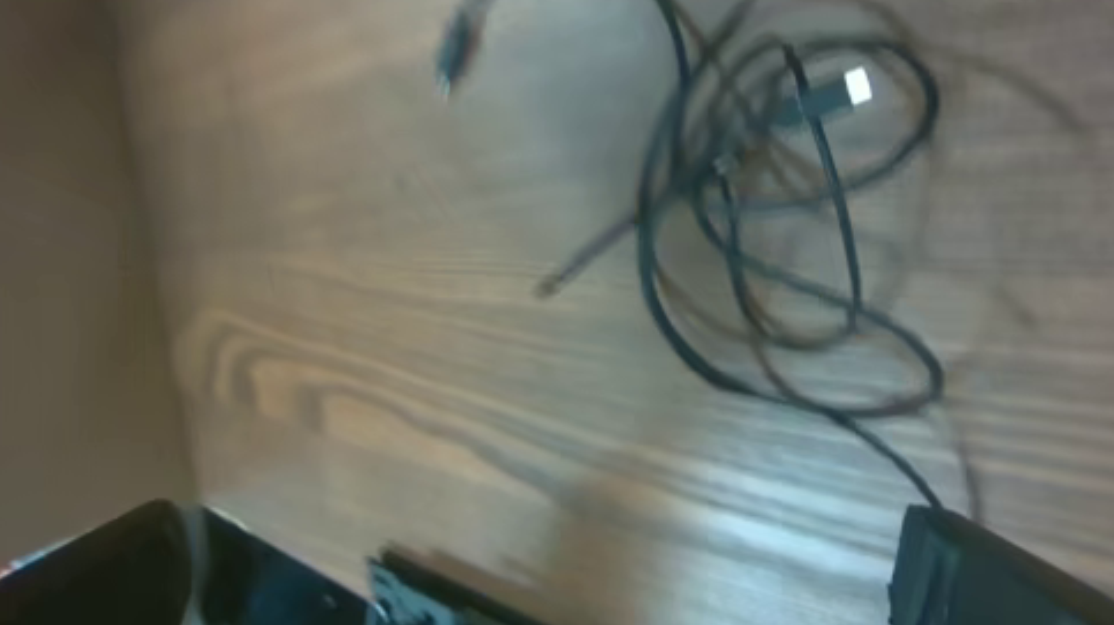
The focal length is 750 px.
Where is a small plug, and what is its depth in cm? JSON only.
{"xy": [460, 40], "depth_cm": 42.0}
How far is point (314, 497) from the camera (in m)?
0.656
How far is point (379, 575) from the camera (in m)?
0.558
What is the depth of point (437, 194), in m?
0.459
